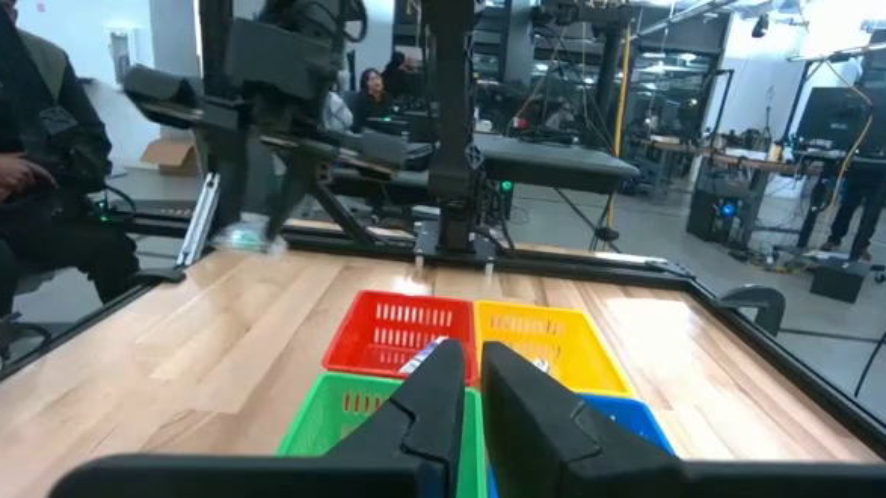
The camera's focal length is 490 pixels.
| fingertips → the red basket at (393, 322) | 38.4 cm |
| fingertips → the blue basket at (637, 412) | 26.8 cm |
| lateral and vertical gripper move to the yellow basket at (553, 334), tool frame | right: 10.7 cm; down: 17.0 cm |
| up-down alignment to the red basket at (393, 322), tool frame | down: 15.9 cm |
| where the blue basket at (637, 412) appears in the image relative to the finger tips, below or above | below |
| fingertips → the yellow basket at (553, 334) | 39.6 cm |
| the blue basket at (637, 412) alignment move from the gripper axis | right: 12.8 cm; down: 14.9 cm |
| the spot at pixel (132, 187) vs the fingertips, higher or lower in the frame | higher |
